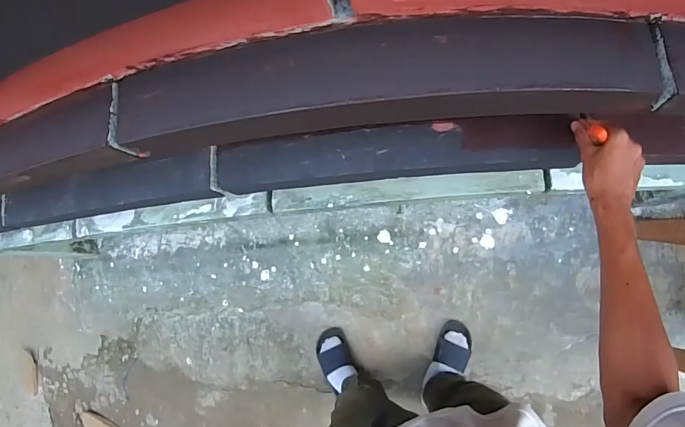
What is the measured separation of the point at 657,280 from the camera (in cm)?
126.6

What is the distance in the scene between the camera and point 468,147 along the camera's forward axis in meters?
0.680

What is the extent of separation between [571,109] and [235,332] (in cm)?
132.2

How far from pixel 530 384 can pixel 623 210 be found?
3.569ft

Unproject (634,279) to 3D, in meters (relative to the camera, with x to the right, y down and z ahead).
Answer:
(0.309, 0.065, 0.408)

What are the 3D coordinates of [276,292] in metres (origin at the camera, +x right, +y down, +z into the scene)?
(-0.229, 0.268, 1.541)

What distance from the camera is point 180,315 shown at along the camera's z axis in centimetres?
161.1

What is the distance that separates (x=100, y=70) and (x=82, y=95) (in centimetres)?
4.8

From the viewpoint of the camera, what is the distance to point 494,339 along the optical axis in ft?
4.547

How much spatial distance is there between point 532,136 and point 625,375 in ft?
1.359

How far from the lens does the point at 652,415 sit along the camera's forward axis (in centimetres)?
28.6

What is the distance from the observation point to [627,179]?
48.5cm

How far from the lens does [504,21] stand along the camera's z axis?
408mm

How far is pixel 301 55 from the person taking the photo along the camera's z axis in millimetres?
446

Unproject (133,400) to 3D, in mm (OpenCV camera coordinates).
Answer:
(-885, 749, 1632)

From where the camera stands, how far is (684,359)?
3.203 ft

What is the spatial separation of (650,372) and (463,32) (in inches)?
14.79
